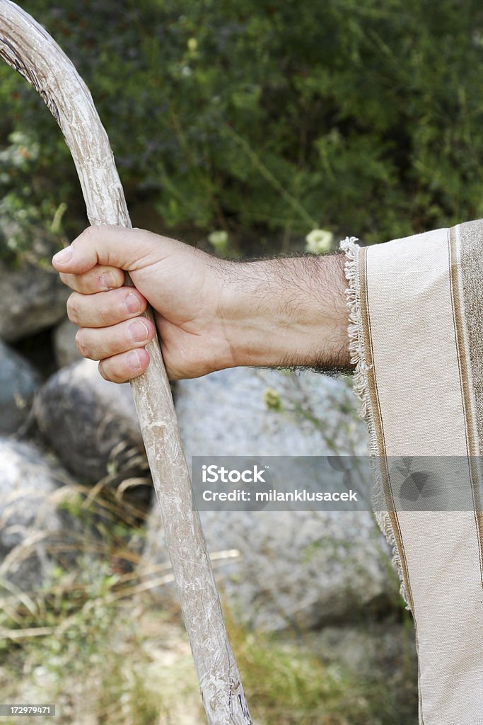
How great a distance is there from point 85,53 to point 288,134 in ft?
3.06

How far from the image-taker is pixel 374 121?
2.79 meters

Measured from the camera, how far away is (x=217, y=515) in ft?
7.35

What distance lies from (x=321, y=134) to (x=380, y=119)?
36 cm

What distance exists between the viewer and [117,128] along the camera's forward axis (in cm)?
257

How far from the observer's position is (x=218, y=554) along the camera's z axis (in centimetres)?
221

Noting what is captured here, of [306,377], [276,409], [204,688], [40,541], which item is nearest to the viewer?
[204,688]

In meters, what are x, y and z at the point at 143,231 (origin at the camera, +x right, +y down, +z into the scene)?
(-0.15, -0.21, 1.06)

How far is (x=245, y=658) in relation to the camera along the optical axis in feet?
6.42

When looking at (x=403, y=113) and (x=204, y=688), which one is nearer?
(x=204, y=688)

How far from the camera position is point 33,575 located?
2438 mm

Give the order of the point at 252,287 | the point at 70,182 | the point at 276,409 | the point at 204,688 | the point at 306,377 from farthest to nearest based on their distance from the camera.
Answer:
the point at 70,182 > the point at 306,377 > the point at 276,409 > the point at 252,287 > the point at 204,688

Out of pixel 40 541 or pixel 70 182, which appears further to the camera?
pixel 70 182

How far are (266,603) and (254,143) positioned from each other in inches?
72.6

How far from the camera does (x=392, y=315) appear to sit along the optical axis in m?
1.03

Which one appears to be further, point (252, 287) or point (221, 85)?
point (221, 85)

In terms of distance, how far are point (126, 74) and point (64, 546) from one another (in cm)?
174

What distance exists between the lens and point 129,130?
2.60 meters

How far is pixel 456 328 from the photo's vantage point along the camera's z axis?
0.99 meters

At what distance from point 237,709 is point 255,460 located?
130 centimetres

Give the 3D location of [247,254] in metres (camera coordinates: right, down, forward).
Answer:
(0.03, -0.49, 3.09)

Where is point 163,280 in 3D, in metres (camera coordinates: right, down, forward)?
(-0.13, -0.13, 1.09)

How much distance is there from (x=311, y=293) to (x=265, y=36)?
185cm
